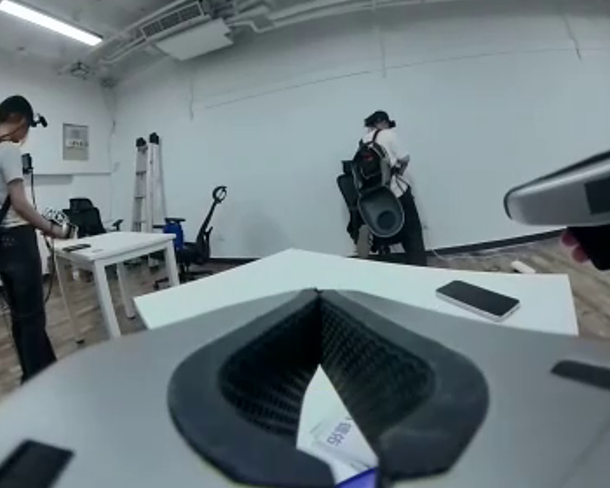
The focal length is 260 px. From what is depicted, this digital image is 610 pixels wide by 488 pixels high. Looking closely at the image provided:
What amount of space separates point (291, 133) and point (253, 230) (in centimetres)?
128.4

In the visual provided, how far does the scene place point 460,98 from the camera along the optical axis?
7.249 feet

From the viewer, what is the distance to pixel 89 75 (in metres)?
2.873

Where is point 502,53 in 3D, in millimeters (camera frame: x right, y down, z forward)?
(2219, -1939, 1917)

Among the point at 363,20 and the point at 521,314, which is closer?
the point at 521,314

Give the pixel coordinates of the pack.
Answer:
(332,433)

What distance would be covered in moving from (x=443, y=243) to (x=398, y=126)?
136.7 centimetres

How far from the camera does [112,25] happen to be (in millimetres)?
2179

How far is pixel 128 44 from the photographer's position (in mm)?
2414

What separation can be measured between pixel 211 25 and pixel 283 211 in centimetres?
229.6

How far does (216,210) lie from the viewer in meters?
3.330

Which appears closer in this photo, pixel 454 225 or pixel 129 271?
pixel 454 225

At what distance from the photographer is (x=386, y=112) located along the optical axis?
227.1cm

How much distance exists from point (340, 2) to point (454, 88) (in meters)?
1.528

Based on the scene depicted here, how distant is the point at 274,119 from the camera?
283.1 cm

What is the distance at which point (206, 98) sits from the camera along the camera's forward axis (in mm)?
2998

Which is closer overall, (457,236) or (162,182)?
(457,236)

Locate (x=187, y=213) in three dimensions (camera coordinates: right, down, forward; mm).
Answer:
(-1618, -362, 3473)
